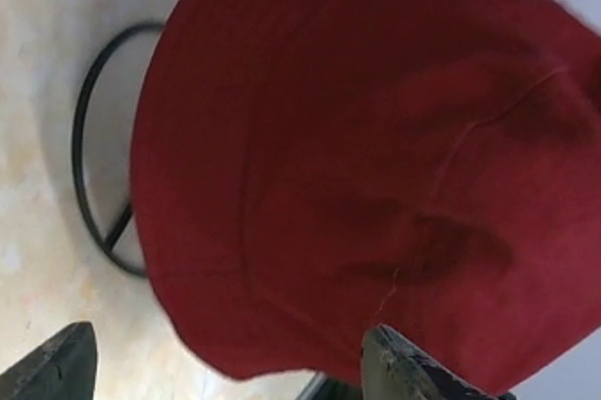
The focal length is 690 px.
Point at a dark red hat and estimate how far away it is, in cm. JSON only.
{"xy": [386, 134], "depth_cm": 23.8}
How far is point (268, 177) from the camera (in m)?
0.259
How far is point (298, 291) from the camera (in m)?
0.266
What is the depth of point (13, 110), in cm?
30.1
